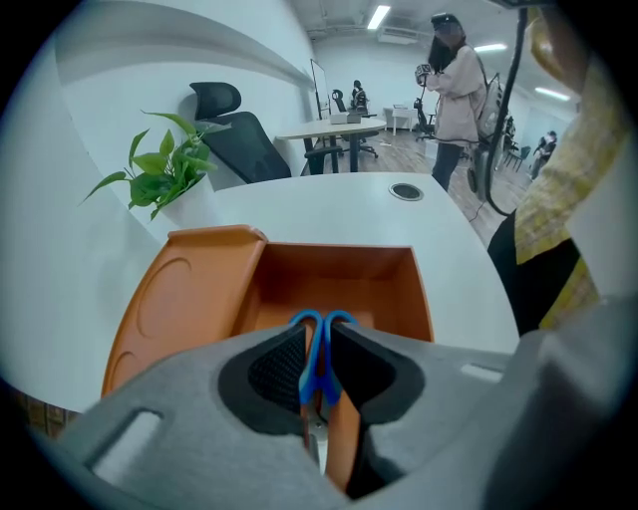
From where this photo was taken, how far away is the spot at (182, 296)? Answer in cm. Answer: Around 10.0 cm.
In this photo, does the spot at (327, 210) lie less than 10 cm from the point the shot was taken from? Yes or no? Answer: No.
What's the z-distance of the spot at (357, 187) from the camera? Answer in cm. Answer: Around 27.7 cm.
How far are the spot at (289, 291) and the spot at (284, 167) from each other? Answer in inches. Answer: Around 37.3 in.
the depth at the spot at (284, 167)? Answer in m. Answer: Around 0.873 m.
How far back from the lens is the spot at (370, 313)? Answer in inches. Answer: Around 5.0 in.
